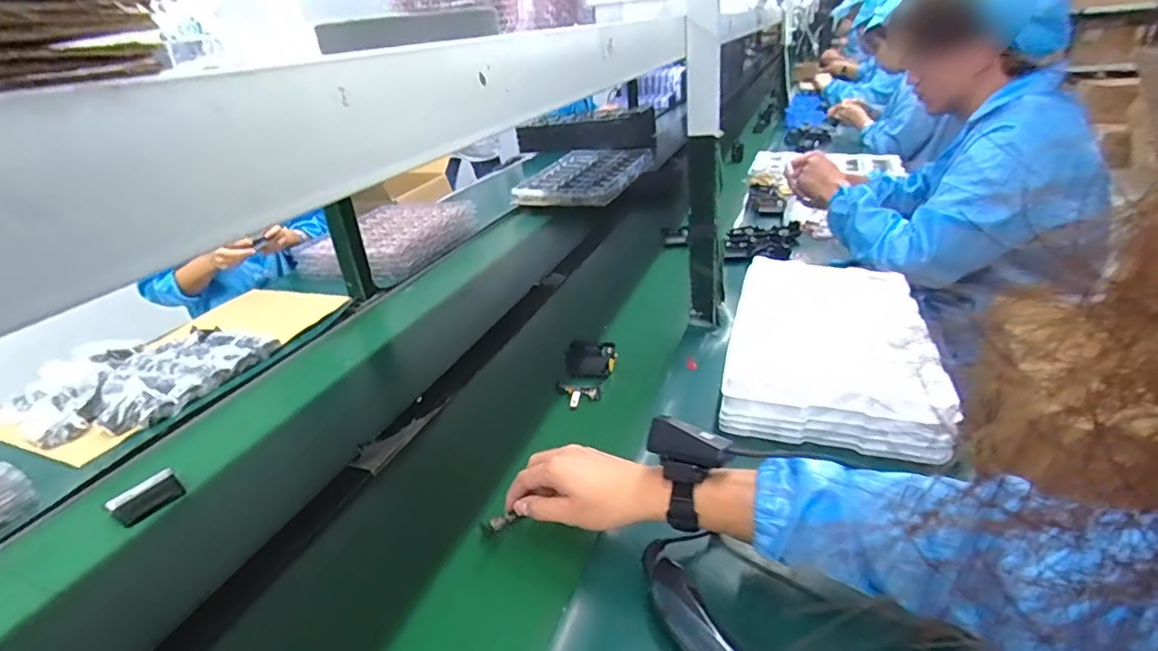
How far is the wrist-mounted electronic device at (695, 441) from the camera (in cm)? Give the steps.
Endpoints: (649, 428), (729, 460)
True size ≈ 7.5 cm
Size in pixels = sqrt((729 - 649)^2 + (460 - 428)^2) = 86 px
Focal length ≈ 580 px
Distance from the camera = focal length * true size / size in pixels = 580 * 7.5 / 86 = 50.6 cm
